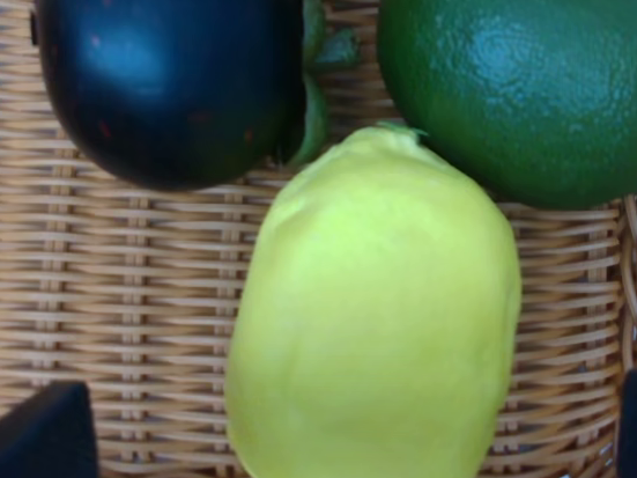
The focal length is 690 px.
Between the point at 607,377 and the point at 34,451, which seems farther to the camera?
the point at 607,377

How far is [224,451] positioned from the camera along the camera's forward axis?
20.5 cm

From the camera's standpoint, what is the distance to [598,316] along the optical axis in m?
0.209

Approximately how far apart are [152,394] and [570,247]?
0.432ft

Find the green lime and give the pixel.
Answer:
(538, 66)

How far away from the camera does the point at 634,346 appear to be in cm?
20.8

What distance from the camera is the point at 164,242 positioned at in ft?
0.683

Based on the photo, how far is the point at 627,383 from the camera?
4.53 inches

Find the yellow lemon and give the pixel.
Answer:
(370,321)

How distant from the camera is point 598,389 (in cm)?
20.7

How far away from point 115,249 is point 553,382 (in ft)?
0.443

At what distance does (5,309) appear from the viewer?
0.205 metres

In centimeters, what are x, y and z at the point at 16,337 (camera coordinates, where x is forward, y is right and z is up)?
(20.4, -8.6, -2.8)

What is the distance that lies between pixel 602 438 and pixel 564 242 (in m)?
0.059

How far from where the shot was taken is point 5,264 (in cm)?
20.6

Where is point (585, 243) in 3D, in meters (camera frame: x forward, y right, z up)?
(0.211, 0.081, -0.001)

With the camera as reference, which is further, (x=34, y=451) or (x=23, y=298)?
(x=23, y=298)
